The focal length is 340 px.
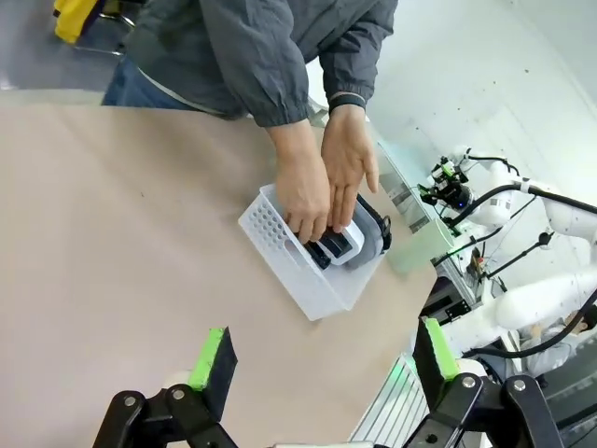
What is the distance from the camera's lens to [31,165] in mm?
300

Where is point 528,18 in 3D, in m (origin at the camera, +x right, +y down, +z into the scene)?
(2.443, -2.238, 2.470)

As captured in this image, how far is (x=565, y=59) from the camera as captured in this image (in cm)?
230.2

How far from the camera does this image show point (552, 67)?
97.41 inches

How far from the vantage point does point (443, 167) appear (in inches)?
38.69

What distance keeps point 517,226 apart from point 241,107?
3180mm

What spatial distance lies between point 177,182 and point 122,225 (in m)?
0.124

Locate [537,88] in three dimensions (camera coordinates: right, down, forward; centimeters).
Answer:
(245.1, -144.1, 263.0)

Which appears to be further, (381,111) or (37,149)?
(381,111)

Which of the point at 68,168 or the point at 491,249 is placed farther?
the point at 491,249

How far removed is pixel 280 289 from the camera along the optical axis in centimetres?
49.8

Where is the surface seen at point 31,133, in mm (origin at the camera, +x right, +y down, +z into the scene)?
(-332, -118, 314)

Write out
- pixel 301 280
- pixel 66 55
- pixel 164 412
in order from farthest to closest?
pixel 66 55 > pixel 301 280 > pixel 164 412

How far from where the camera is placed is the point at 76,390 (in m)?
0.231

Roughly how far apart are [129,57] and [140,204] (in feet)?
1.210

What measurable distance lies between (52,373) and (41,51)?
6.420ft

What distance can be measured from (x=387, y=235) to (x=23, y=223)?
0.577 m

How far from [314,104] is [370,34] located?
621 mm

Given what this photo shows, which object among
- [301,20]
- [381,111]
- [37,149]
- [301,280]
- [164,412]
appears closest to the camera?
[164,412]

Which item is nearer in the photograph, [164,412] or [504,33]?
[164,412]

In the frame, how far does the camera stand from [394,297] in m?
0.741

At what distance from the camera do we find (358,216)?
0.632 meters

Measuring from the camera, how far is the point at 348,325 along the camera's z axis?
56.4 cm
